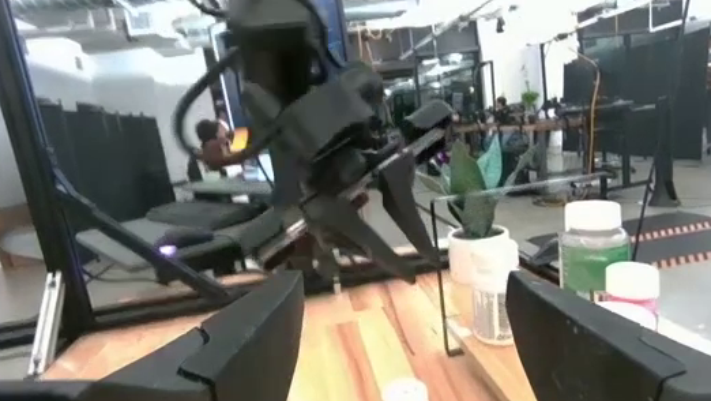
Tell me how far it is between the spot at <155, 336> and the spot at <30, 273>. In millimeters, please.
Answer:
4207 mm
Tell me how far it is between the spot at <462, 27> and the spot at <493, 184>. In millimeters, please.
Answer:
4626 mm
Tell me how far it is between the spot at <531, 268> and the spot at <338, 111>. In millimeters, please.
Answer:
523 mm
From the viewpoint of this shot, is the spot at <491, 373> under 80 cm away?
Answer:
Yes
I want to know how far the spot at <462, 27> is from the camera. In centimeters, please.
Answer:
479.1 cm
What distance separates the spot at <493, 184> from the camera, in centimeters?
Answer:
66.4 cm
